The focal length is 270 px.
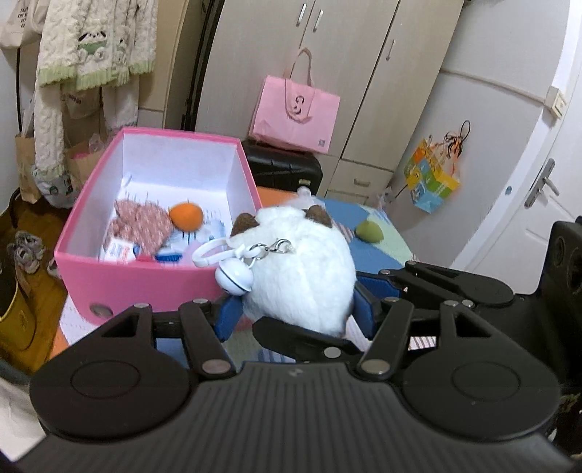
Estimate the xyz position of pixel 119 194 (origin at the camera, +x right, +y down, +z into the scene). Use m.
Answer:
(-0.289, -0.051, 0.384)

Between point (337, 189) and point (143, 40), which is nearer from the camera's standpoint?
point (143, 40)

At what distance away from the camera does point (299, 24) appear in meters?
0.860

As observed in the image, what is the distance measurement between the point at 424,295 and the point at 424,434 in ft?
0.448

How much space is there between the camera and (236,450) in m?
0.036

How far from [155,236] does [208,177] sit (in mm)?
189

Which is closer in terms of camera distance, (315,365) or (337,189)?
(315,365)

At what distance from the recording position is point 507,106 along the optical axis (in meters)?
0.698

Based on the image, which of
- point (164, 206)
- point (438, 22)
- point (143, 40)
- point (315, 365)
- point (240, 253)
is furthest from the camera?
point (438, 22)

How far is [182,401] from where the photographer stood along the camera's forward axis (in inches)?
1.83

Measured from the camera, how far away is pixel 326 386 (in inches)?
2.14

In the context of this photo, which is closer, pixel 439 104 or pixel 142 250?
pixel 142 250

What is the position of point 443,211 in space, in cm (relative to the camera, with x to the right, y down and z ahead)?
(61.8, -5.7, 100.8)

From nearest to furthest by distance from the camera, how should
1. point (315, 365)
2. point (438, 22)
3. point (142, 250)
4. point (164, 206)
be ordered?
point (315, 365)
point (142, 250)
point (164, 206)
point (438, 22)

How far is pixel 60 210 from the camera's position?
1043mm

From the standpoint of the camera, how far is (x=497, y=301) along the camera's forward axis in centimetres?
13.2

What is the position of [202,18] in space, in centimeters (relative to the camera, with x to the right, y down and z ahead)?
(-43.3, -98.2, 96.2)

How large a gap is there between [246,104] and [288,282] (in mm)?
1078

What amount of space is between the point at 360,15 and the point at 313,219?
115.0 centimetres

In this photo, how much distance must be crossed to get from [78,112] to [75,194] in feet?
1.424

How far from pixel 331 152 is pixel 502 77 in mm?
875

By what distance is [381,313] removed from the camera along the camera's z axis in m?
0.104

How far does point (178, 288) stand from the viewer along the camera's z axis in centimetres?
21.1
